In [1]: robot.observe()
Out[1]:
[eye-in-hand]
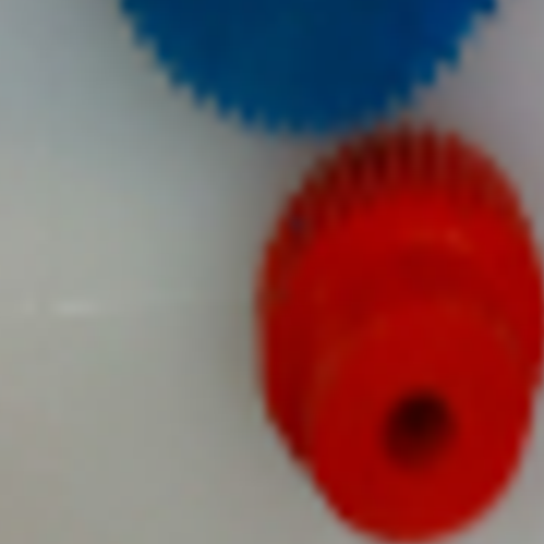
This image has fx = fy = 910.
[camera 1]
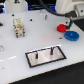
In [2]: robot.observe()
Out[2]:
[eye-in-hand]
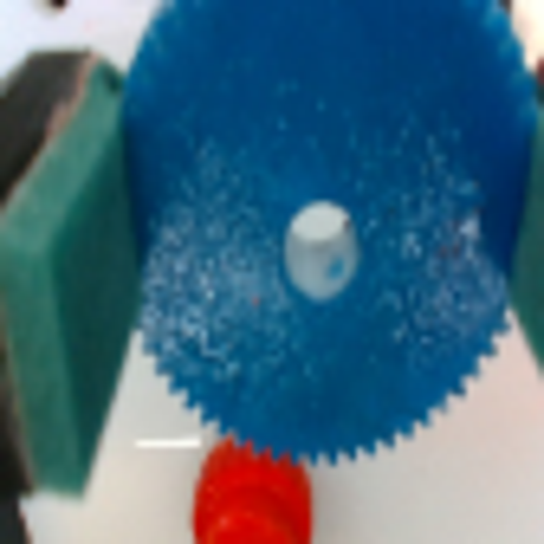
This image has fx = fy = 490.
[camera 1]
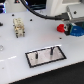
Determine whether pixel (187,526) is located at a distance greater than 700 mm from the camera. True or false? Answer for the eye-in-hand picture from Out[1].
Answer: False
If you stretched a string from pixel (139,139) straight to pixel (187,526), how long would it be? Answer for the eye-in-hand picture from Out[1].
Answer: 147 mm
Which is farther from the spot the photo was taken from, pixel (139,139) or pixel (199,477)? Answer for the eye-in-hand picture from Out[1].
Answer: Pixel (199,477)
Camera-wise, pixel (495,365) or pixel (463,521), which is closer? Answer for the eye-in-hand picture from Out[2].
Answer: Pixel (495,365)
